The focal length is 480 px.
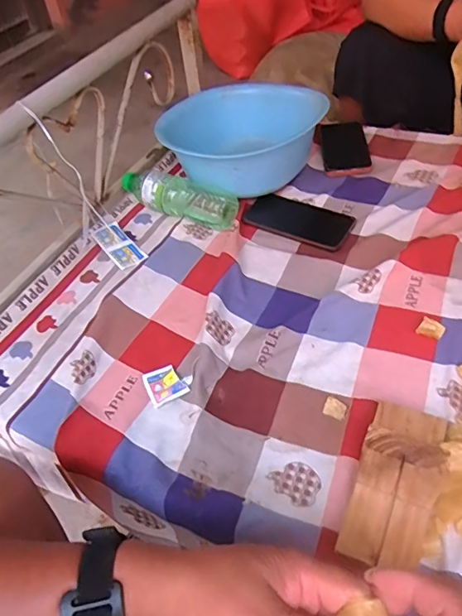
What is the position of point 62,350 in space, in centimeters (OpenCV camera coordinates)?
(-21.7, 5.5, 61.9)

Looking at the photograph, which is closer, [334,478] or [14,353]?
[334,478]

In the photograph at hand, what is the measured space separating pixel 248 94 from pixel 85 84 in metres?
0.279

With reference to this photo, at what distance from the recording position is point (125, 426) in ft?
1.780

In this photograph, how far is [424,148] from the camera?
84.0 centimetres

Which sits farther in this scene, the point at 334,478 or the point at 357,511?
the point at 334,478

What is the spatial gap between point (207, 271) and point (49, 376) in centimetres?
25.2

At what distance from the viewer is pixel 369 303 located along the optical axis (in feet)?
2.055

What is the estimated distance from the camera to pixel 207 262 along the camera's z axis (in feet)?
2.304

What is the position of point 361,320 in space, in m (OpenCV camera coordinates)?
(0.165, 0.016, 0.608)

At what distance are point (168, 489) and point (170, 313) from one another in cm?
24.2

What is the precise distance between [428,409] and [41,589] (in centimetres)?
40.5

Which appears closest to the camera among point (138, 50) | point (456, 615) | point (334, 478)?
point (456, 615)

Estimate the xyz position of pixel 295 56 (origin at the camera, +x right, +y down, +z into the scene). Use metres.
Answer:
(0.189, -0.729, 1.392)

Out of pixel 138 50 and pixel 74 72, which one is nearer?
pixel 74 72

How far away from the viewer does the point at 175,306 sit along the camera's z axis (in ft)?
2.162

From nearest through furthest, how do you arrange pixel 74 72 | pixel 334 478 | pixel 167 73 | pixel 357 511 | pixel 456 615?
pixel 456 615, pixel 357 511, pixel 334 478, pixel 74 72, pixel 167 73

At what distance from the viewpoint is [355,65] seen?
977mm

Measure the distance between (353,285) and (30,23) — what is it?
2296 mm

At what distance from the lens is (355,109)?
40.59 inches

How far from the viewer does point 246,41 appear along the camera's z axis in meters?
1.863

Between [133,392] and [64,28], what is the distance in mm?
2395

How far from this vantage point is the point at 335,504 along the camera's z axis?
455 millimetres
